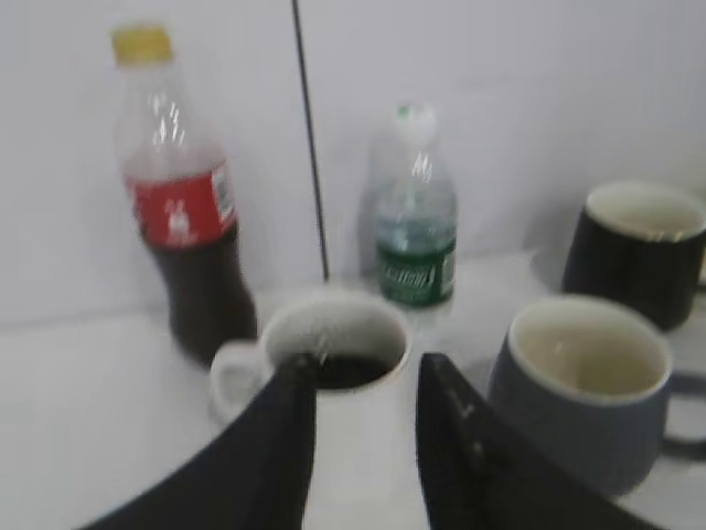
Q1. What is the direct line distance between the surface at column 451, row 427 and the surface at column 614, row 412? Round it. Spell it out.
A1. twenty centimetres

Q2. Distance from camera: which is greater, the surface at column 596, row 502 or the surface at column 661, row 243?
A2. the surface at column 661, row 243

Q3. What's the depth of the surface at column 375, row 98 in this frame? Round it. Spell it out.
A3. forty-one centimetres

Q4. Taking 20 centimetres as the threshold, is the surface at column 614, row 412 beyond it from the camera?
A4. yes

Q5. Let me know the depth of the surface at column 96, row 61. Round it. Spell it out.
A5. thirty-five centimetres

Q6. between the surface at column 258, row 85 and the surface at column 451, row 427 which is further from camera
A6. the surface at column 258, row 85

Q7. Length of the straight line joining the surface at column 375, row 98 and the surface at column 661, row 243? Round it. Spell it out.
A7. twenty-two centimetres

